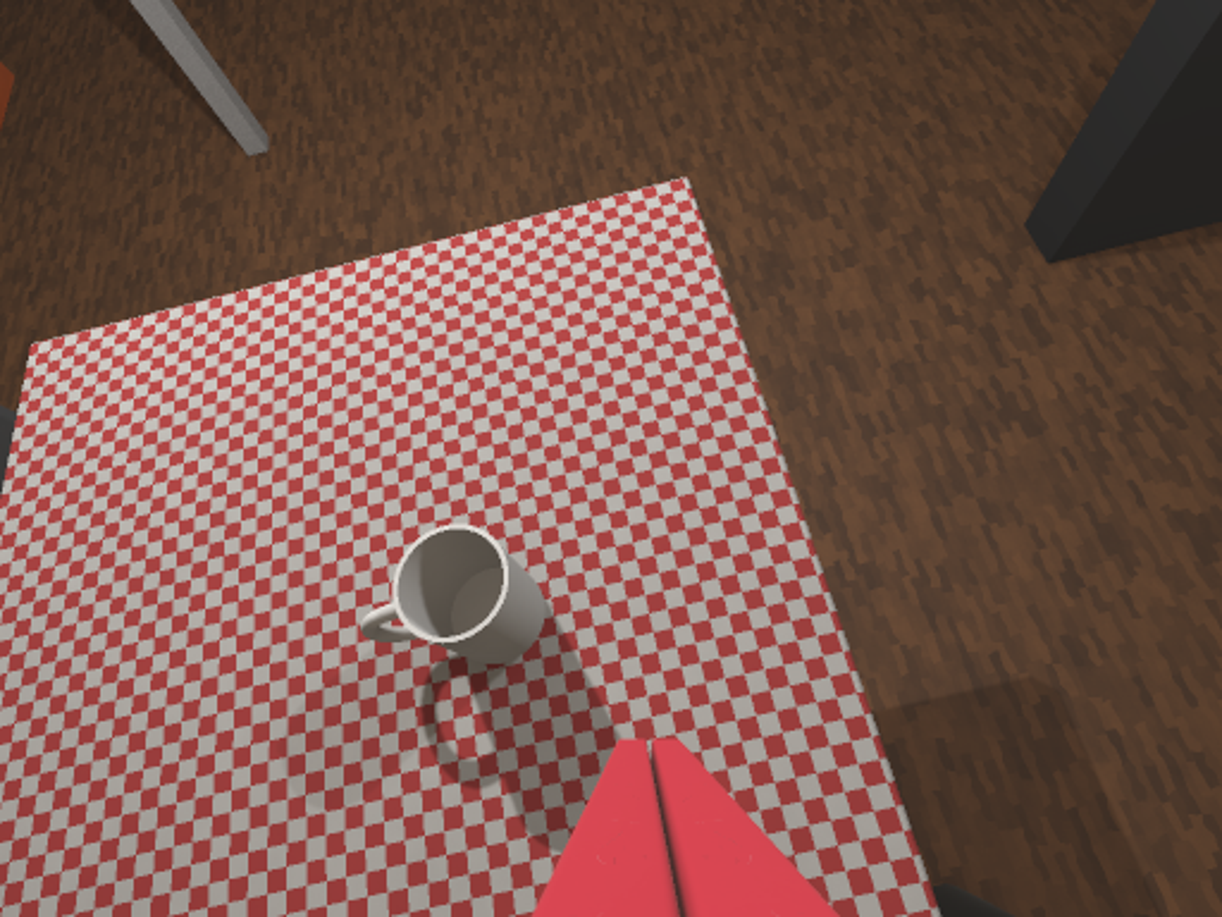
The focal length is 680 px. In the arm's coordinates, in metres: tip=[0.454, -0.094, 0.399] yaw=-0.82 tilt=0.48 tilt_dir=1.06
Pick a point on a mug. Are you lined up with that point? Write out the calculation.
Mug: pixel (461, 595)
Going straight down, the gripper lands at: (691, 764)
Error right in the image ~ -0.157 m
Error up in the image ~ 0.110 m
Image right, in the arm's axes = (cos(yaw), sin(yaw)) = (cos(-0.82), sin(-0.82)) = (0.682, -0.731)
Image up, in the arm's axes = (-sin(yaw), cos(yaw)) = (0.731, 0.682)
Move = error right * image right + error up * image up = -0.157 * (0.682, -0.731) + 0.110 * (0.731, 0.682) = (-0.027, 0.190) m
Goal = tip + move = (0.454, -0.094) + (-0.027, 0.190) = (0.427, 0.096) m
Distance to move = sqrt((-0.027)**2 + 0.190**2) = 0.192 m
Lined up (within 0.02 m)? 0.192 >= 0.02, so no
